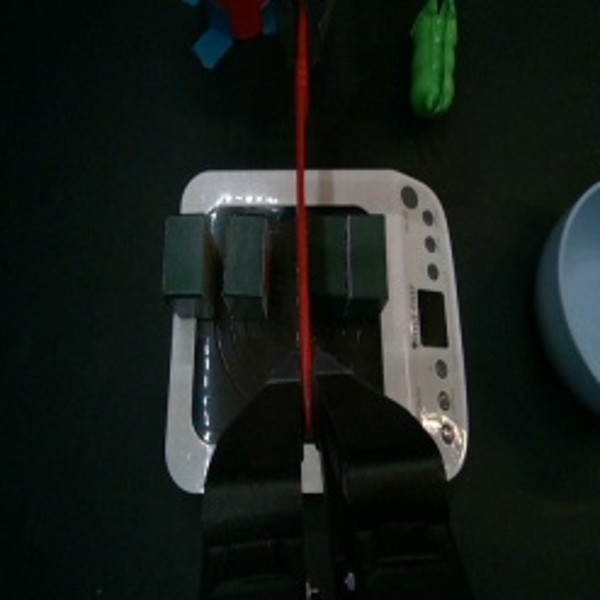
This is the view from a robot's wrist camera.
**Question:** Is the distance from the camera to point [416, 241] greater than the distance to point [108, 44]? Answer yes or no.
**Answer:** No.

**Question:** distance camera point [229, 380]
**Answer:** About 242 mm.

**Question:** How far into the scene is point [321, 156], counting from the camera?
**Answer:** About 300 mm.

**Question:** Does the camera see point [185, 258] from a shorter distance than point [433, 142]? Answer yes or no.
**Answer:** Yes.

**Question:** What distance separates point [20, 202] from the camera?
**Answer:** About 288 mm.

